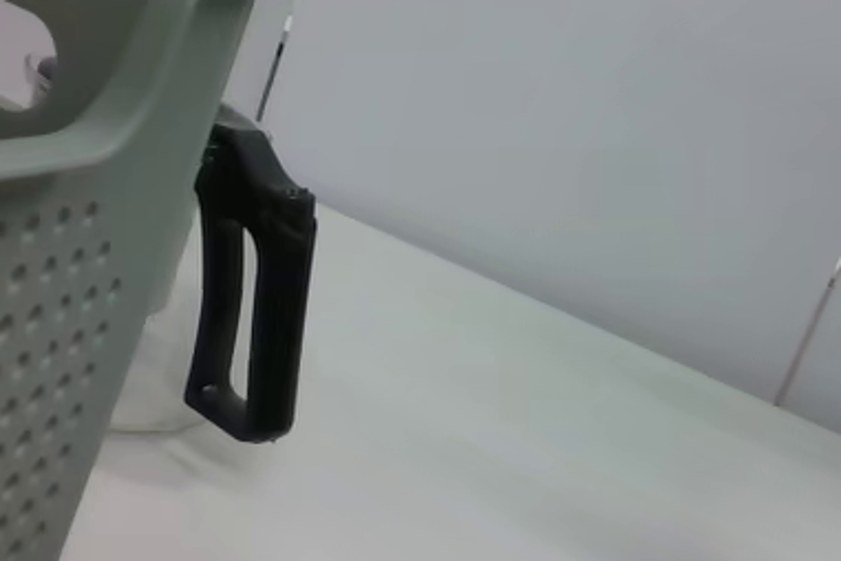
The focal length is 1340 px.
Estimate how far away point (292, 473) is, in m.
0.508
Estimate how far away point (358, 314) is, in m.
0.718
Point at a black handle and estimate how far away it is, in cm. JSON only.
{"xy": [246, 193], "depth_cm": 46.2}
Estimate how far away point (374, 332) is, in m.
0.698
